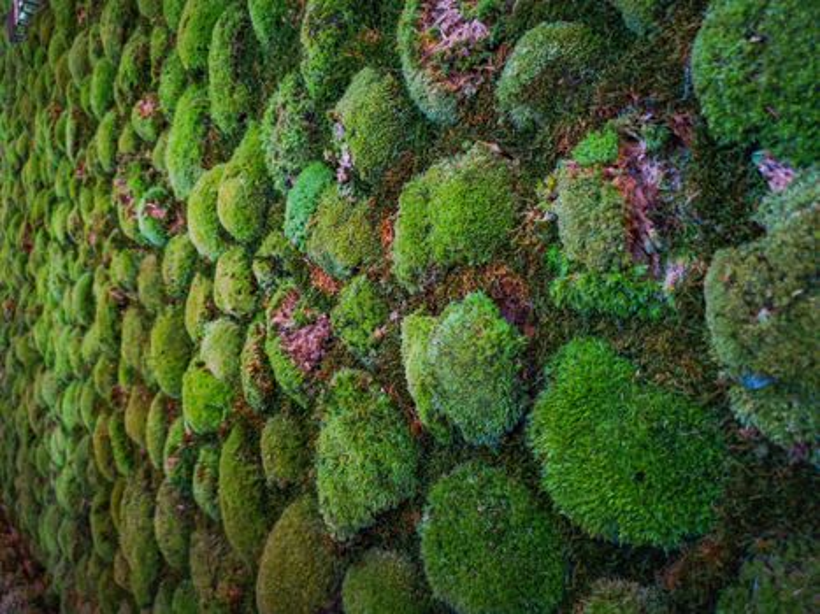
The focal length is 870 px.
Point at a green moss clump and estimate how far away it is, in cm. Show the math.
Pixel: (625, 451)
Edges: (550, 367), (703, 532)
Apparent size = √((703 − 550)² + (532 − 367)²) = 225 px
True size ≈ 11.0 cm
Distance from the camera = focal length × true size ÷ apparent size = 870 × 11.0 ÷ 225 = 42.5 cm
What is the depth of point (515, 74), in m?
0.48
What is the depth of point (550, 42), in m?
0.46
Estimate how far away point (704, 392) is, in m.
0.41
